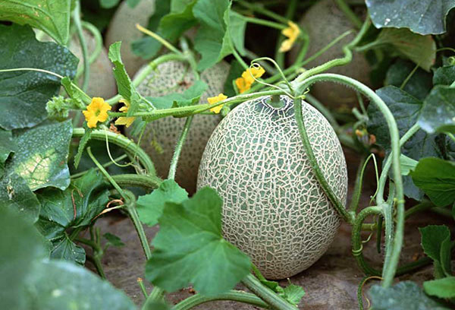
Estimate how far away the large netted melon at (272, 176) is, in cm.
98.2
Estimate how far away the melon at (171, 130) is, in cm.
115.1
